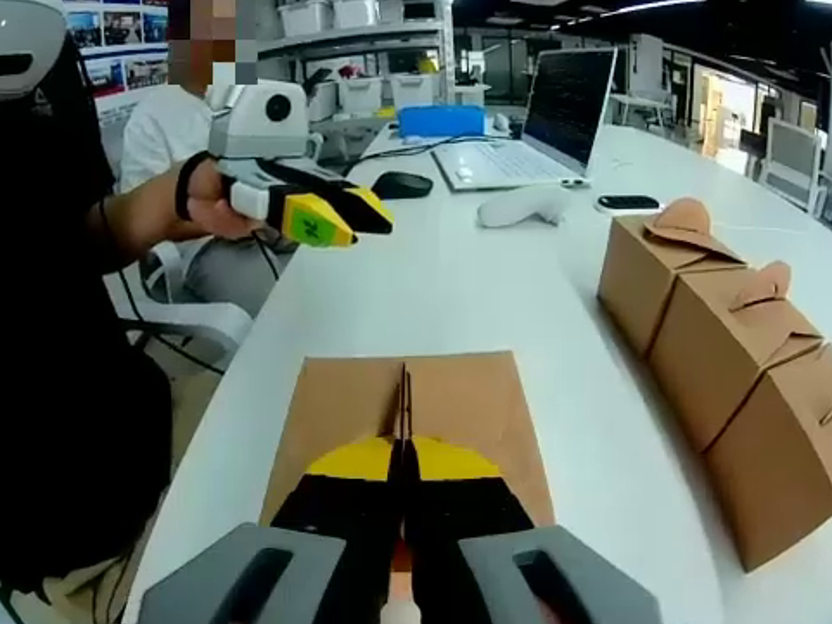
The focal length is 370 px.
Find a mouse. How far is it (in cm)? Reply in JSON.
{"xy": [396, 185], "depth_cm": 57.5}
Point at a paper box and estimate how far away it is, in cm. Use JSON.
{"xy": [649, 251], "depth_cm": 22.3}
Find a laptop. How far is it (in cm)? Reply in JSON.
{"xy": [573, 78], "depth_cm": 59.4}
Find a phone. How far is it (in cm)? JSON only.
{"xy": [620, 204], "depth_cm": 48.3}
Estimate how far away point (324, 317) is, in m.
0.321
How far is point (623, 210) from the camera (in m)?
0.478
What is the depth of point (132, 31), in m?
1.094
